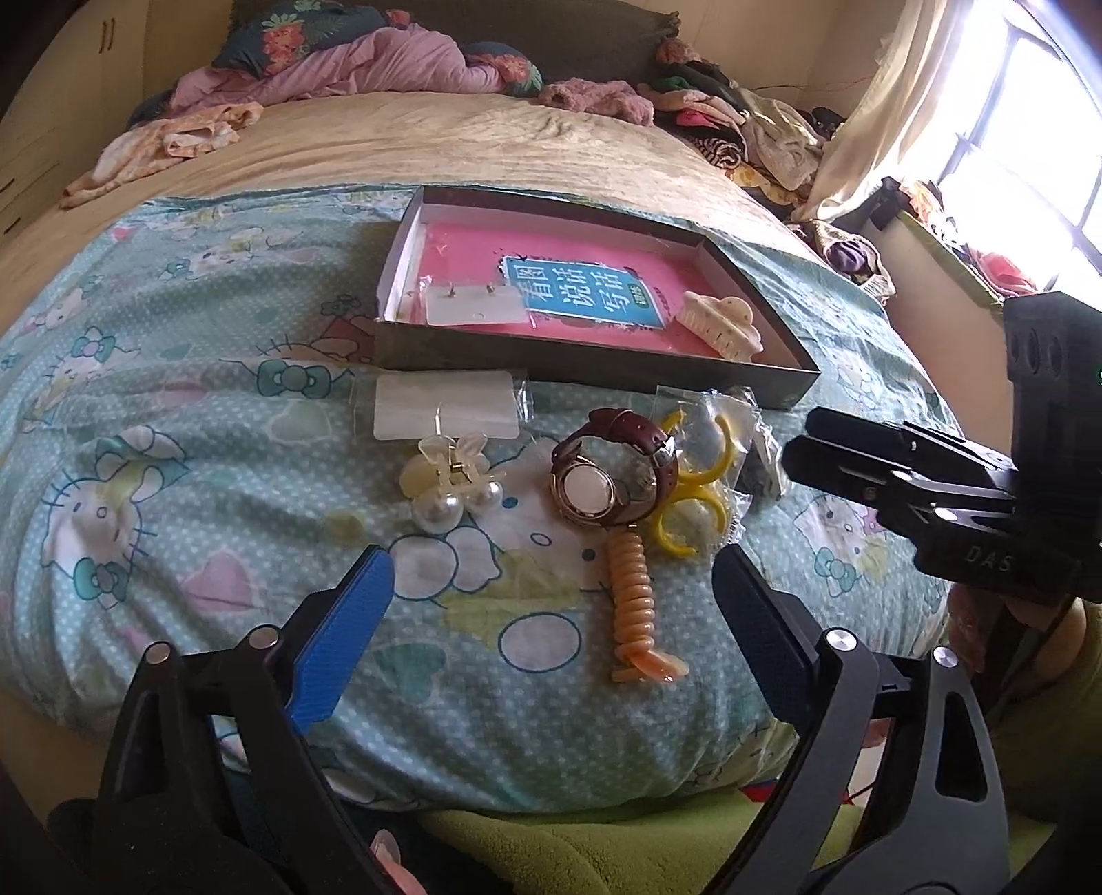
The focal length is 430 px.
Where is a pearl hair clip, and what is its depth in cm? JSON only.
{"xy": [452, 482], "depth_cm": 17.6}
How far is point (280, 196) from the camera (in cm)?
34.7
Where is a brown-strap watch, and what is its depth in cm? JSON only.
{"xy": [609, 474], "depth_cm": 22.2}
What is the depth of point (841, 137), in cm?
116.4
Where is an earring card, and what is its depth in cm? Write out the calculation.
Location: (472, 305)
Endpoints: (422, 305), (525, 304)
Size in the image = √((525 - 422)² + (305 - 304)²) = 103 px
True size ≈ 6.7 cm
Depth = focal length · true size / size in the image = 430 · 6.7 / 103 = 28.0 cm
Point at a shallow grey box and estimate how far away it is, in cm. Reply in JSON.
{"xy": [585, 356], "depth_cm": 22.0}
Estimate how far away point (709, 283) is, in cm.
39.9
